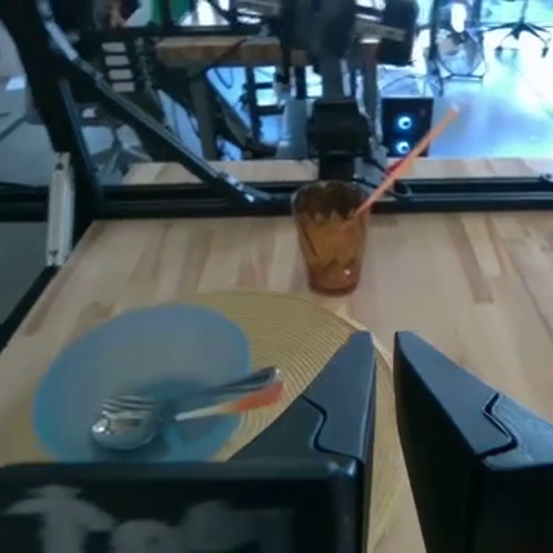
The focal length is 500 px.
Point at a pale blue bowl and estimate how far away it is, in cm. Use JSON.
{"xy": [166, 351], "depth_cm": 47.2}
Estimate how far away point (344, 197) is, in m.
0.566
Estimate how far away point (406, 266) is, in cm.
63.2
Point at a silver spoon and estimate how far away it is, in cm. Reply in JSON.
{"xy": [125, 429], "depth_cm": 42.2}
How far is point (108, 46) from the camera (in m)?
1.592
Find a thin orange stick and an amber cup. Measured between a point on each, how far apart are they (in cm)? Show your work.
Thin orange stick: at (374, 197), depth ≈ 55.2 cm
Amber cup: at (326, 200), depth ≈ 56.3 cm
Gap in the image plane ≈ 5.3 cm
Depth gap = 56.3 - 55.2 = 1.1 cm
Total distance = sqrt(gap in the image plane^2 + depth gap^2) = sqrt(5.3^2 + 1.1^2) = 5.4 cm
